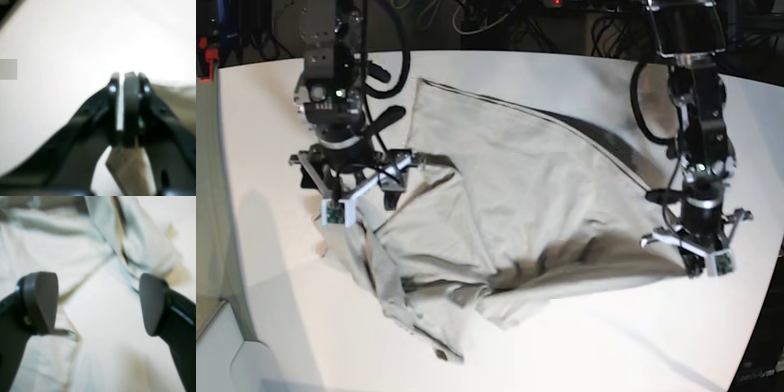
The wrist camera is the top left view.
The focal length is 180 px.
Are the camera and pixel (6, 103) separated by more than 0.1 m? yes
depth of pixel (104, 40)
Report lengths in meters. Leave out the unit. 0.303
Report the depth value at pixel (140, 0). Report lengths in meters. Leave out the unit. 0.334
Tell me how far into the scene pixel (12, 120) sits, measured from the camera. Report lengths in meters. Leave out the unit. 0.267
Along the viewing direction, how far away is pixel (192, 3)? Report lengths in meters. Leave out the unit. 0.302
